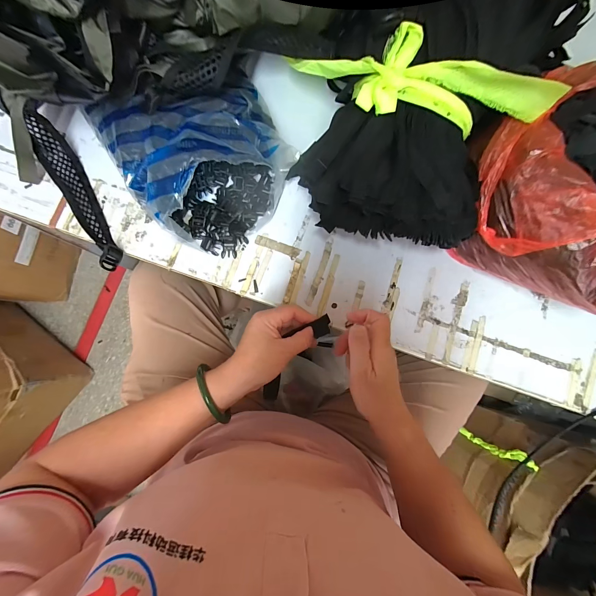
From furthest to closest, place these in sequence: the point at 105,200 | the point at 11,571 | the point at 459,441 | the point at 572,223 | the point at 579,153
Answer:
the point at 459,441 > the point at 105,200 > the point at 579,153 > the point at 572,223 > the point at 11,571

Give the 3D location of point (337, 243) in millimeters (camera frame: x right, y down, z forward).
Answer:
(59, -80, 431)

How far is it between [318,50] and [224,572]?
585 mm

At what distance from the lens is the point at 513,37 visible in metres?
0.304

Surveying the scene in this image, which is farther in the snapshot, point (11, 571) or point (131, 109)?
point (131, 109)

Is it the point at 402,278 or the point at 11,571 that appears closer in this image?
the point at 11,571

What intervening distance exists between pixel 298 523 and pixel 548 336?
0.430 meters

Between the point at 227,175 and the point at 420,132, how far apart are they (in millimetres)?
269

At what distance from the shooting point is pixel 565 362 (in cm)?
40.4

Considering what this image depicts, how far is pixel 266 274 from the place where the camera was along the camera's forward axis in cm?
42.2

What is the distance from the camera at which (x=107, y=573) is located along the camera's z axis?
14.5 cm

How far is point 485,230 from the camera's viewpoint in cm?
35.1

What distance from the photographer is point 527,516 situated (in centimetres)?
55.4

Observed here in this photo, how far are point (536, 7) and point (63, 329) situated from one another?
1.482 meters

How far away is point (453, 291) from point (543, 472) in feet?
1.668

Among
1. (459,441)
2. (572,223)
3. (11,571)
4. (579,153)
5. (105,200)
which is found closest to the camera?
(11,571)

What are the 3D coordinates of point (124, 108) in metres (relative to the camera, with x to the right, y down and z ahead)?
(-0.234, -0.253, 0.395)

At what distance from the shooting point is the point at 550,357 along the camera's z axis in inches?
15.98

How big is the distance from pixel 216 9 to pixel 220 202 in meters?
0.213

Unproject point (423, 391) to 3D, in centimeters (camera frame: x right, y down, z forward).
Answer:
(21.2, 16.0, 47.8)

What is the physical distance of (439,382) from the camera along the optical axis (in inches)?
18.62

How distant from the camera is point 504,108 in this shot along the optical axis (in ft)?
1.029

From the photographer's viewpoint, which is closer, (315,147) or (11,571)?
(11,571)
